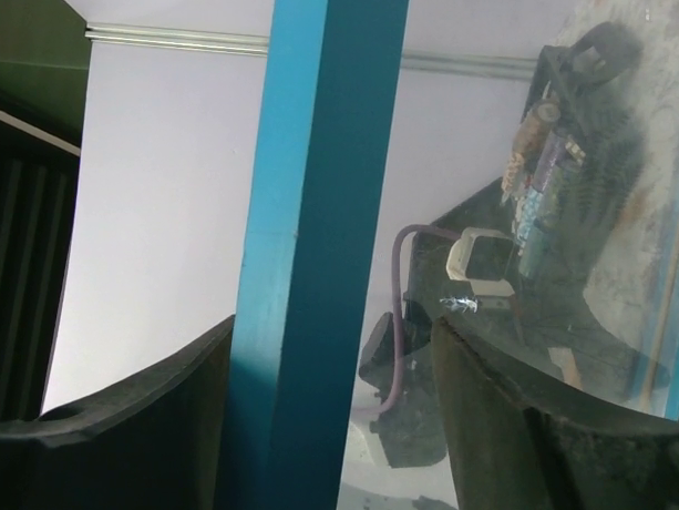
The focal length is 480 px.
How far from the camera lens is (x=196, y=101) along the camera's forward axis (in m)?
0.987

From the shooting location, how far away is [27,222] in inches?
87.10

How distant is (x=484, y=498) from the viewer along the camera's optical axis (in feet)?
0.305

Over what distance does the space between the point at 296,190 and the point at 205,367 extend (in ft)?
0.140

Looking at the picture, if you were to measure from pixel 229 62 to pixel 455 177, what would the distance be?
20.08 inches

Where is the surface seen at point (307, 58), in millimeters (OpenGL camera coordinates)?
(-7, 43, -105)

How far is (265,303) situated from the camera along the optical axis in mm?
109

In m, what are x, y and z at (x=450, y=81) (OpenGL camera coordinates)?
(0.216, 0.337, -0.935)

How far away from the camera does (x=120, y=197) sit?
1018mm

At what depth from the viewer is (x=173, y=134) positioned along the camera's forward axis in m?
0.997

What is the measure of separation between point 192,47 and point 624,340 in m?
0.942

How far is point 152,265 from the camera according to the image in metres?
1.014

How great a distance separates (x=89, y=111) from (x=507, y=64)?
862 mm

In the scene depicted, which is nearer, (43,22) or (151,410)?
(151,410)

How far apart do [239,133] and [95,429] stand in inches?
38.27

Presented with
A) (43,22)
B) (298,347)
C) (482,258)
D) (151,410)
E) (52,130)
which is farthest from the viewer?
(52,130)

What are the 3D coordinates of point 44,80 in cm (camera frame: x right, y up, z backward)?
(-124.9, 73.9, -203.0)

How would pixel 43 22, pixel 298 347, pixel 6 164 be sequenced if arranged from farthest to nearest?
pixel 6 164 → pixel 43 22 → pixel 298 347

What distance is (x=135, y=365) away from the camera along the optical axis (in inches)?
40.57

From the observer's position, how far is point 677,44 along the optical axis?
41.1cm

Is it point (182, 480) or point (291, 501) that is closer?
point (182, 480)

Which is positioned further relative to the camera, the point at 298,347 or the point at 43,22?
the point at 43,22

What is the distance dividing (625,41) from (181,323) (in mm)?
894
